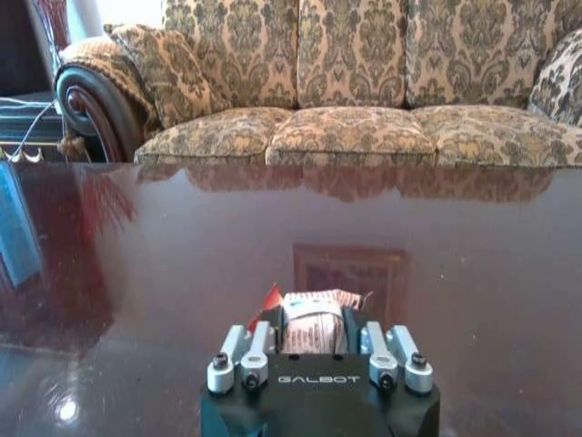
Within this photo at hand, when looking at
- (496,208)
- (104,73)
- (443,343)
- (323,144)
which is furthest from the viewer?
(104,73)

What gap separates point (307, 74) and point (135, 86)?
79.4 cm

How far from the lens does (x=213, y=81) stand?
1.586 metres

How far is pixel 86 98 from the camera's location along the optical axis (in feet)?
3.762

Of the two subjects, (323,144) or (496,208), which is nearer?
(496,208)

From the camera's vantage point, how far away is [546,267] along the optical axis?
13.69 inches

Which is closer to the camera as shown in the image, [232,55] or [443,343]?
[443,343]

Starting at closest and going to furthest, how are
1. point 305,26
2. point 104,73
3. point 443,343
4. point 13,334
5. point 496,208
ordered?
point 443,343 → point 13,334 → point 496,208 → point 104,73 → point 305,26

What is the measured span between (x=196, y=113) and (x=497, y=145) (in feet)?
3.848

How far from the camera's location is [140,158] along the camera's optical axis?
1.149 m

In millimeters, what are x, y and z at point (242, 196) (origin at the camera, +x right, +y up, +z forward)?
(-98, 38, 565)

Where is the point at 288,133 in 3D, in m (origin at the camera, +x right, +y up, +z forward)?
(-0.019, 0.244, 1.082)

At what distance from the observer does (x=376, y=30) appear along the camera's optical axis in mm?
1416

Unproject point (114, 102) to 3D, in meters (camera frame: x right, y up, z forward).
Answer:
(-0.704, 0.352, 1.151)

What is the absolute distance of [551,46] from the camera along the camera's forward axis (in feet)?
4.174

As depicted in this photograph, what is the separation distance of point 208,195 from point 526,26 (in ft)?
4.868

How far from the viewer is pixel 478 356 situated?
0.256 metres

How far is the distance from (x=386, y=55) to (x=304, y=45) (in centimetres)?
40.7

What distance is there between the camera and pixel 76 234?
1.554 ft

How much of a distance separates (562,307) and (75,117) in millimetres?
1519

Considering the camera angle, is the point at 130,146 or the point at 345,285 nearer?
the point at 345,285

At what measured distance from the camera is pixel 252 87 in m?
1.554

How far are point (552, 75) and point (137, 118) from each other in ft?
5.609
